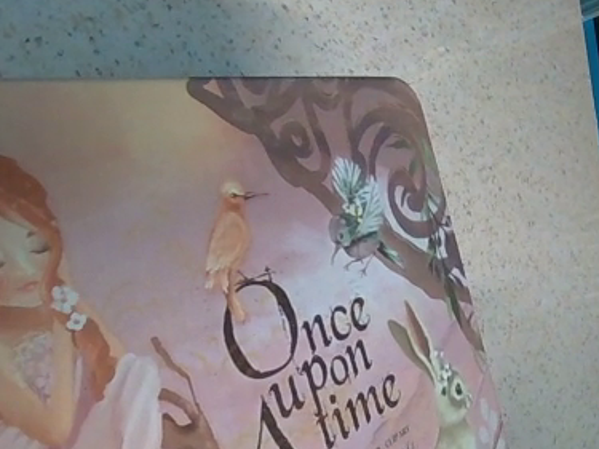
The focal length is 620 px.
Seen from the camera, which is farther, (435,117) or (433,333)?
(435,117)

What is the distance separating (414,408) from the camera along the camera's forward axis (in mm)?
211

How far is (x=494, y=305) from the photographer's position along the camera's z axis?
0.43 metres

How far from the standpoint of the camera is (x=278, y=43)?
1.075ft

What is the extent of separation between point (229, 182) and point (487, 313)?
297 millimetres

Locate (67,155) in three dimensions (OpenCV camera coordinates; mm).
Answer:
(-51, -15, 143)

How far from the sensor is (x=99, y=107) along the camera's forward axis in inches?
5.95

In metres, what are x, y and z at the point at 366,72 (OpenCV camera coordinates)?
(0.040, -0.089, 0.376)

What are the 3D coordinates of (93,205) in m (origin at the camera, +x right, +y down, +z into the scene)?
(-0.046, -0.004, 0.145)

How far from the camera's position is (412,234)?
0.753 ft

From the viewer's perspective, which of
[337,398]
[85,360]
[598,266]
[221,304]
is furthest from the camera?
[598,266]

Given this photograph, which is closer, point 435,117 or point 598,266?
point 435,117

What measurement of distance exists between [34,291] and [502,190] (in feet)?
1.31

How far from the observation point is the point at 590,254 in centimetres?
57.3

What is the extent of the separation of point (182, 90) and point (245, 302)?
2.29 inches

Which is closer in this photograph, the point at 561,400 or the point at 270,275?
the point at 270,275

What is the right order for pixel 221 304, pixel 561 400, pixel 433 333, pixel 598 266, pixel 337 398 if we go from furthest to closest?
pixel 598 266, pixel 561 400, pixel 433 333, pixel 337 398, pixel 221 304

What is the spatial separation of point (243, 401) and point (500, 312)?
31.5 centimetres

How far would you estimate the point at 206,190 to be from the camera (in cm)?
16.8

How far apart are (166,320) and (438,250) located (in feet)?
0.40

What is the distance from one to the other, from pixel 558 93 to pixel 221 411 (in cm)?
53.3

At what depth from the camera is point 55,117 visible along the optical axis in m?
0.14

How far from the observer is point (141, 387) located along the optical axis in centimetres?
14.4
